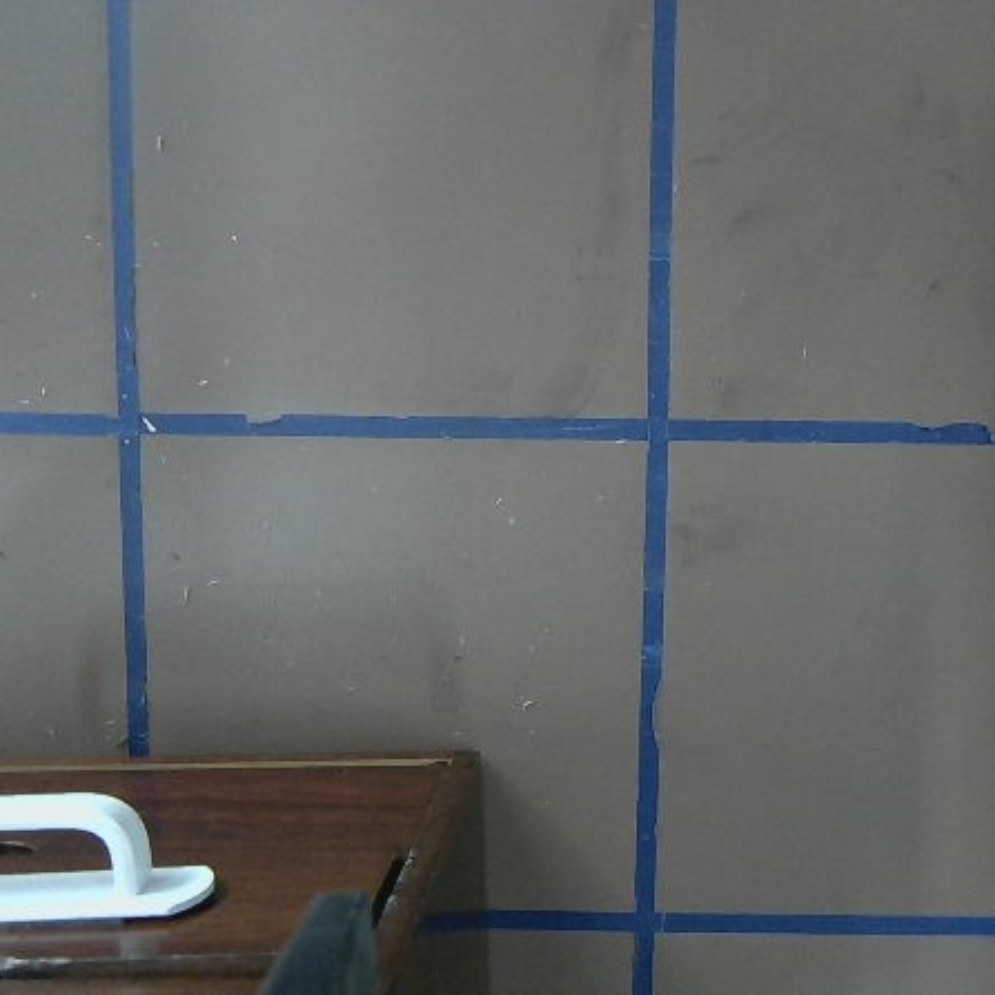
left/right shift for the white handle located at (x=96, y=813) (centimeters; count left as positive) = 18
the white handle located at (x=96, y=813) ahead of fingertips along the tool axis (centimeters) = 18
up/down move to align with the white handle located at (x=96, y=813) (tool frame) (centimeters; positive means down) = 5
